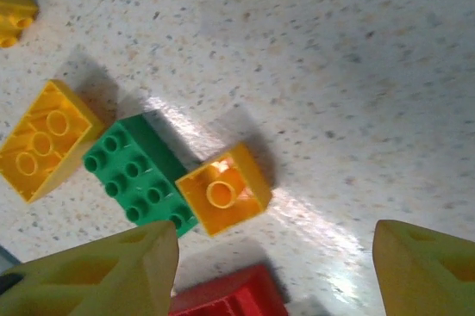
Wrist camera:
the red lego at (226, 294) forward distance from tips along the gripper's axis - 0.037 m
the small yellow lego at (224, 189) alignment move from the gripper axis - 0.023 m left, 0.031 m down
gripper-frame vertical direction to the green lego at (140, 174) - down
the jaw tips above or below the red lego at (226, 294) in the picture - above
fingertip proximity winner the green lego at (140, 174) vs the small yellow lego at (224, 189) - the small yellow lego
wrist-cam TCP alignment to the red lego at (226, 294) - 0.023 m left, 0.077 m down
